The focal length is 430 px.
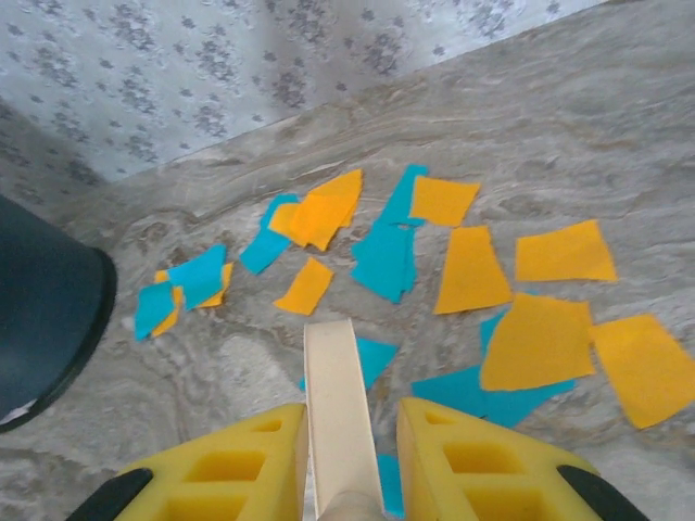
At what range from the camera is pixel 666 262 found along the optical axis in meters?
0.272

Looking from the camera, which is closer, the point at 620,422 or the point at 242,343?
the point at 620,422

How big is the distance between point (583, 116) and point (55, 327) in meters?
0.531

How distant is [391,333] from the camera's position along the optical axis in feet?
1.064

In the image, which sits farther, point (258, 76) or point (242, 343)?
point (258, 76)

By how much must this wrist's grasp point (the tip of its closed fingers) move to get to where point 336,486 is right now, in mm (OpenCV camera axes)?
(-5, 35, 37)

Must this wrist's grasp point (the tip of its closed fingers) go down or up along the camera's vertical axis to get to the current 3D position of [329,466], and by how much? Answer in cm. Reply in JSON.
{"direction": "down", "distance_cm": 3.1}

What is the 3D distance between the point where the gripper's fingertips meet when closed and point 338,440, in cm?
5.6

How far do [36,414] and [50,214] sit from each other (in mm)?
357

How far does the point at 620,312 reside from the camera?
0.880ft

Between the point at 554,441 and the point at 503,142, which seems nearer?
the point at 554,441

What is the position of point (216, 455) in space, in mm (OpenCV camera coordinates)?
(-22, 33, 71)

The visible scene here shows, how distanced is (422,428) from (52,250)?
489 mm

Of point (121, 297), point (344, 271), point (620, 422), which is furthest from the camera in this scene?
point (121, 297)

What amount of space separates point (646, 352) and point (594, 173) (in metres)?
0.144

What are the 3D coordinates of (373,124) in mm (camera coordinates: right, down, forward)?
(26, -148, 460)

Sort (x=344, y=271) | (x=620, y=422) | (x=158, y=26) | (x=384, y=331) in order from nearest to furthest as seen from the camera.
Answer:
1. (x=620, y=422)
2. (x=384, y=331)
3. (x=344, y=271)
4. (x=158, y=26)

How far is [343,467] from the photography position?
0.448 feet

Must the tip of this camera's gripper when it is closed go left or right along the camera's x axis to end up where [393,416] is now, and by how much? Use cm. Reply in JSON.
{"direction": "right", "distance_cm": 3.0}

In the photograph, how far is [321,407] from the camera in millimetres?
151

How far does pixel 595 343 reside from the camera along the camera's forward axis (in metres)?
0.263

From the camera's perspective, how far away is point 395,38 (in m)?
0.448

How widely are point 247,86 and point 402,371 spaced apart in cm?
37.9

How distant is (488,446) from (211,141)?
570mm

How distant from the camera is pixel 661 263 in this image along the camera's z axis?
27.3 centimetres

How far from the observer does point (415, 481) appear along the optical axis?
2.85 inches

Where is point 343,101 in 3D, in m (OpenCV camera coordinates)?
(-0.006, -0.190, 0.504)
